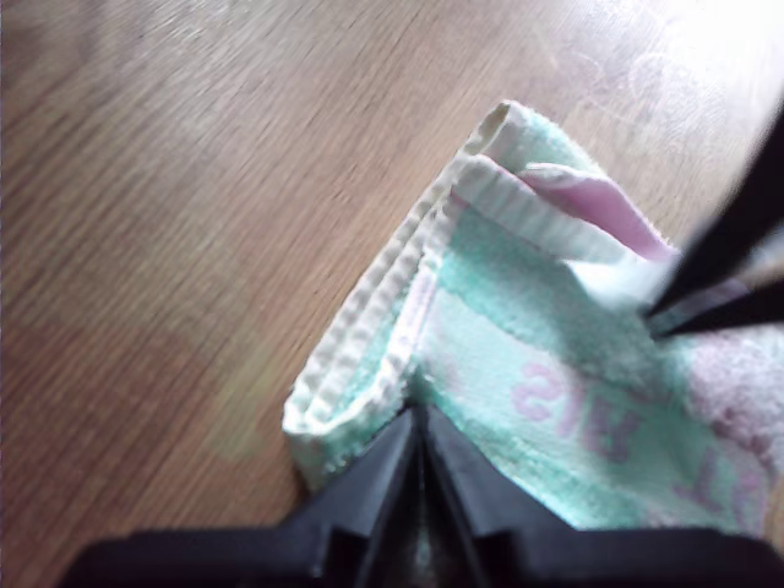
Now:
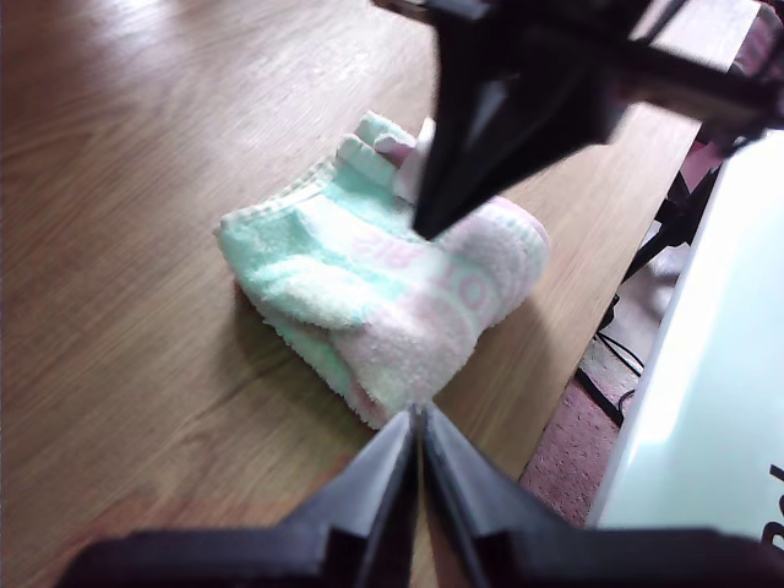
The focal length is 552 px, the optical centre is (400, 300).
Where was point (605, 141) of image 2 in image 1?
out of view
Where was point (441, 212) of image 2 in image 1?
moved
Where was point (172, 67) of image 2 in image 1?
out of view
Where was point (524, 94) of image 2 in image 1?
out of view
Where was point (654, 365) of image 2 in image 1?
out of view
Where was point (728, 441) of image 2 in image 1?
out of view
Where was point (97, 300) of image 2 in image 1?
[24, 525]
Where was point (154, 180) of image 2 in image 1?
[101, 211]
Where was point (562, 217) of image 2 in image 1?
hidden
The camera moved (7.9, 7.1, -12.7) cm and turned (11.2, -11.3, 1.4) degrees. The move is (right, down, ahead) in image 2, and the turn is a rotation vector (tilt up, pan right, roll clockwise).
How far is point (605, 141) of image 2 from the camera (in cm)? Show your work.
Match in image 1: out of view, so can't triangulate
Estimated depth: about 21.8 cm
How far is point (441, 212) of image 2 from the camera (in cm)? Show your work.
Match in image 1: it moved, so can't triangulate
Estimated depth: about 21.3 cm
